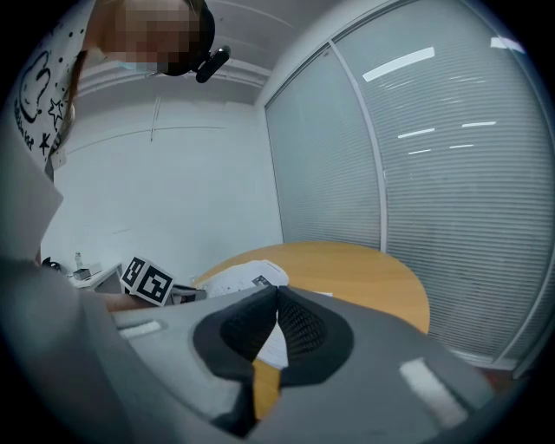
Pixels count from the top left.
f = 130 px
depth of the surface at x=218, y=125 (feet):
4.5
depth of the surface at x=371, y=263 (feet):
1.7
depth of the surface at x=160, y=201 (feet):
3.6
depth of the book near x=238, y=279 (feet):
1.3
